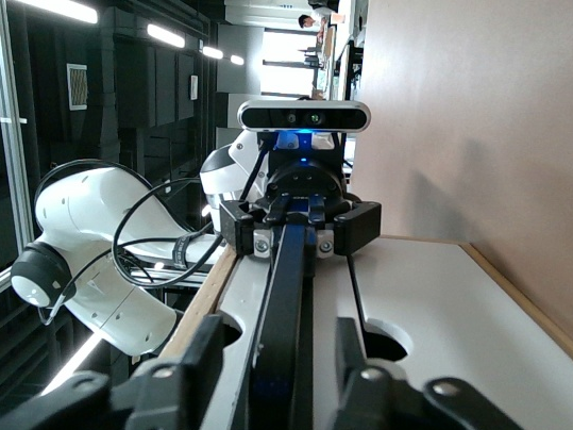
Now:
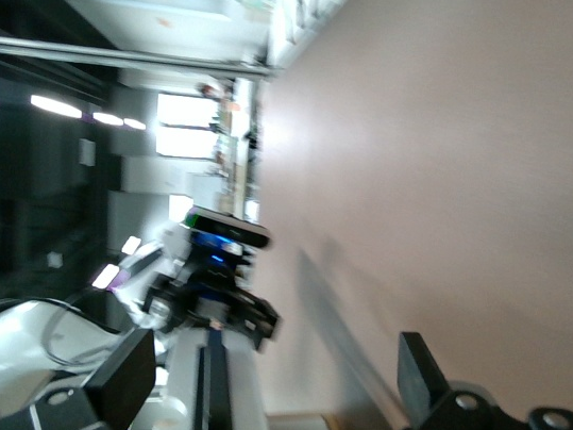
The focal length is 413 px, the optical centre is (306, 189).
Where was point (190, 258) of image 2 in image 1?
moved
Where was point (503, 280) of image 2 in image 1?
out of view
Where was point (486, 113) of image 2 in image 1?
out of view
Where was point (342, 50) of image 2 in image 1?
out of view
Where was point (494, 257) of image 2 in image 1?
out of view
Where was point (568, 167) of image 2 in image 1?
out of view
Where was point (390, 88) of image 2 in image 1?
out of view
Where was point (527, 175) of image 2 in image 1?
out of view
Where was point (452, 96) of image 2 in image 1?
out of view
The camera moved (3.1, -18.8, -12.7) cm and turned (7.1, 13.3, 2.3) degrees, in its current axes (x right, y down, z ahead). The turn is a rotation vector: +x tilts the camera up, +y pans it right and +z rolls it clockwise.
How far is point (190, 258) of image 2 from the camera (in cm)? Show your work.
Match in image 1: it moved, so can't triangulate
Estimated depth ≈ 45.3 cm
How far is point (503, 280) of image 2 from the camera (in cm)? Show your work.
Match in image 1: out of view, so can't triangulate
Estimated depth ≈ 22.4 cm
